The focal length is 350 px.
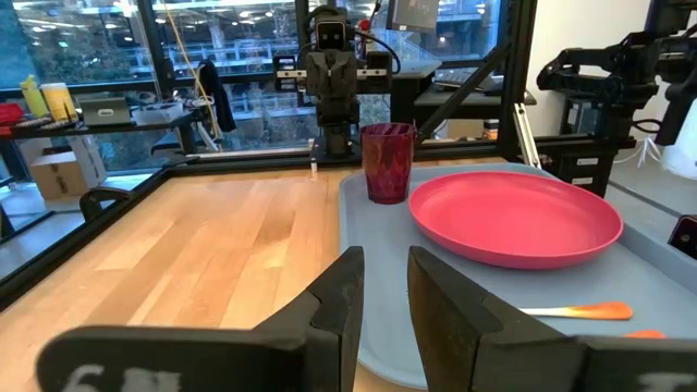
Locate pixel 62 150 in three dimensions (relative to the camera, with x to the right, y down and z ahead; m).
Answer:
(-2.865, -0.485, 3.454)

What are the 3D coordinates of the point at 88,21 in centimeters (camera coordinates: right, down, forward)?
(-222.8, -151.3, 295.3)

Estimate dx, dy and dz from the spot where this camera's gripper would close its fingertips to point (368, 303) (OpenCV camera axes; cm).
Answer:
(0.7, 8.5, 24.5)

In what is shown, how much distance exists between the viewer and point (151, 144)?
11.278 feet

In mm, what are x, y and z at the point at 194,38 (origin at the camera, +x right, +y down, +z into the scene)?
(-1360, -1393, 3024)

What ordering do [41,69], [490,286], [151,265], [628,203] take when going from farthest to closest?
1. [41,69]
2. [628,203]
3. [151,265]
4. [490,286]

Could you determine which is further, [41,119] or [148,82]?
[148,82]

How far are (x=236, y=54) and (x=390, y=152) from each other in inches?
119.38

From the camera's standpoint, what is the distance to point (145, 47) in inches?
122.02

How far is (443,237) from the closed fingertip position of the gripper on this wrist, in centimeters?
30.5

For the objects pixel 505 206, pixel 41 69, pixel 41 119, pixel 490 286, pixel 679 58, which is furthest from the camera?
pixel 41 69

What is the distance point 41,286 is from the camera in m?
0.410

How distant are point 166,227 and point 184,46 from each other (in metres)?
3.056

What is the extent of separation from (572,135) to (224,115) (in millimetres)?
2721

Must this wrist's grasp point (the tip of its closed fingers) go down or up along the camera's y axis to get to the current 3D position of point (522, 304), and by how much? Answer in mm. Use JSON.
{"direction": "down", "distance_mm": 82}

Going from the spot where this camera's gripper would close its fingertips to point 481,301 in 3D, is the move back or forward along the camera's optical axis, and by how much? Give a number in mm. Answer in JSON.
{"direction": "back", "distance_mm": 41}

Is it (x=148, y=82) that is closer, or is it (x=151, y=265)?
(x=151, y=265)

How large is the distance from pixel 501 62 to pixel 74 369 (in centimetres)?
80.1

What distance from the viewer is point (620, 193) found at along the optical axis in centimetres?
248.8

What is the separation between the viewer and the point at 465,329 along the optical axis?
0.201 feet

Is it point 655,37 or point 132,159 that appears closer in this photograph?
point 655,37

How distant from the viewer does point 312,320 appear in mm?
62

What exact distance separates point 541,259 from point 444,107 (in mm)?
471

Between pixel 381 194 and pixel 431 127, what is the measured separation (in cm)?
26.9

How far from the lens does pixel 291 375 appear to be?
3.6cm

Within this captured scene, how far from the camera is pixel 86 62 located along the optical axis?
304.8 cm

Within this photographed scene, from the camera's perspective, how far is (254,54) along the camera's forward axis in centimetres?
311.0
